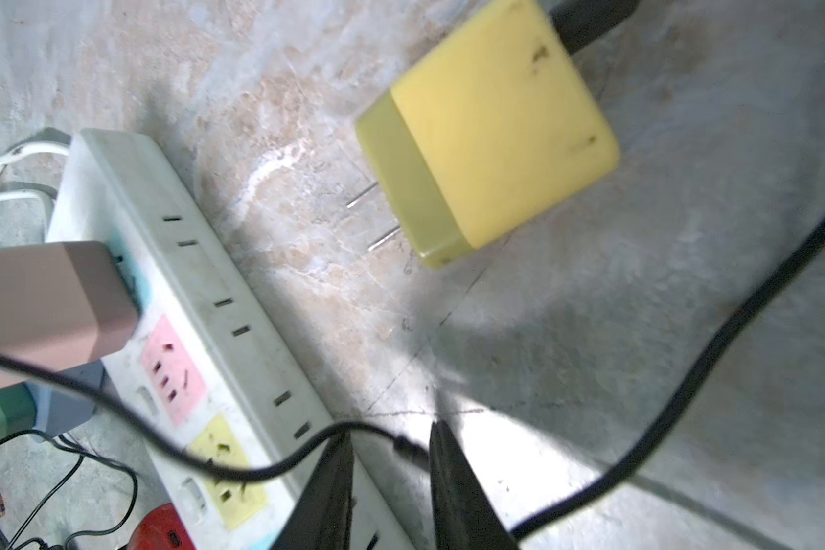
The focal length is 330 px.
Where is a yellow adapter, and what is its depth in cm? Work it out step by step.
Position in the image: (487, 125)
Edge pixels: (432, 50), (530, 219)
Size in the image = √((530 − 432)² + (219 − 50)²) = 195 px
Actual size ≈ 3.8 cm
Depth = focal length × actual size ÷ size in the image = 330 × 3.8 ÷ 195 = 6.4 cm
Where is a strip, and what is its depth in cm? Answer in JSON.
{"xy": [213, 294], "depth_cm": 12.9}
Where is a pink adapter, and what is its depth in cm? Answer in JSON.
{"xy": [29, 313], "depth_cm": 10.9}
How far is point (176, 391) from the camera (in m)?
0.128
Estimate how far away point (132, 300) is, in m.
0.134
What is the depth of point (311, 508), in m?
0.066
